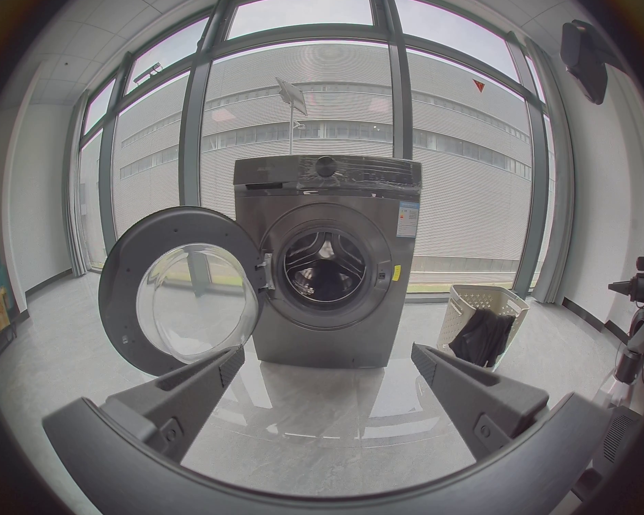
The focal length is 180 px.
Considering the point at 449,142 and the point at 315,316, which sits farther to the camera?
the point at 449,142

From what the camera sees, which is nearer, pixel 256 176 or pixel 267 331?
pixel 256 176

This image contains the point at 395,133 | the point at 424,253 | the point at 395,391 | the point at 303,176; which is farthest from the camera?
the point at 424,253

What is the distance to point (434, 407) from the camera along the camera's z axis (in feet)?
1.582

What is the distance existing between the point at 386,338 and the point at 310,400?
1.254ft

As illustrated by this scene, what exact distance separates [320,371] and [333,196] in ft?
2.337

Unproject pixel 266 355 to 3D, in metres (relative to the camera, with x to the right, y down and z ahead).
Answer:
(-0.248, 0.433, 0.710)

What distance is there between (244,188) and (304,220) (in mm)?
214

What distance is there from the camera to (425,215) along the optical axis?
1123 millimetres

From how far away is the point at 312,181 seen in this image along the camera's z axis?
48.6cm

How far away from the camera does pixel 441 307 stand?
1.176 meters

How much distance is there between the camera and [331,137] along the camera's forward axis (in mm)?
1001

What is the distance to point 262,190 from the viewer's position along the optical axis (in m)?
0.507

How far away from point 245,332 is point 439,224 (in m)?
1.339

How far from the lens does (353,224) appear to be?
20.88 inches

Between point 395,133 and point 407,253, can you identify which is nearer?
point 407,253

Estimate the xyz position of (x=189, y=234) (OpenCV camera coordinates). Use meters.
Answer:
(-0.296, -0.052, 0.342)

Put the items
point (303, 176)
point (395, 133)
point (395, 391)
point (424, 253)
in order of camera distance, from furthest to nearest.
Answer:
point (424, 253), point (395, 133), point (395, 391), point (303, 176)

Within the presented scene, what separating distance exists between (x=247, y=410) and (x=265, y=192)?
771 millimetres

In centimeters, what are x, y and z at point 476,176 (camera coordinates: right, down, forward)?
(115.8, -61.2, 100.1)

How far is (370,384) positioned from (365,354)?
13.7cm

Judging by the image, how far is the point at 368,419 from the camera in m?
0.486

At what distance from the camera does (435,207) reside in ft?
3.610
